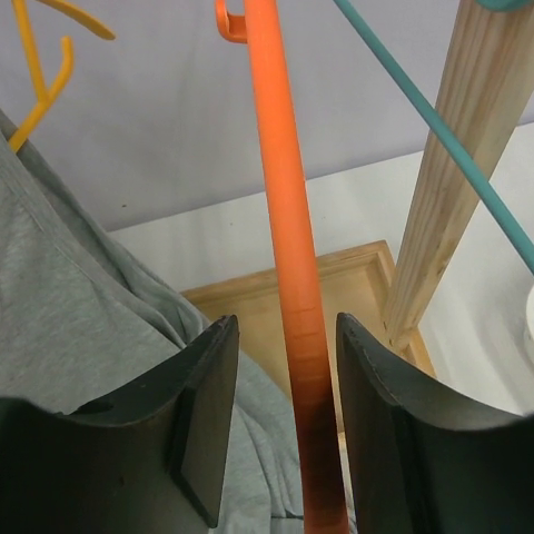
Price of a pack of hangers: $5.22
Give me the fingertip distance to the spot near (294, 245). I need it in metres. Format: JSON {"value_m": 0.041}
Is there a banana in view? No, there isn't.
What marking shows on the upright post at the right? It has natural wood grain lines running along it.
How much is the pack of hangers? The pack of hangers costs $5.22.
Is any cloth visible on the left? Yes, a grey cloth hangs on the left side.
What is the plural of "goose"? The plural of "goose" is "geese".
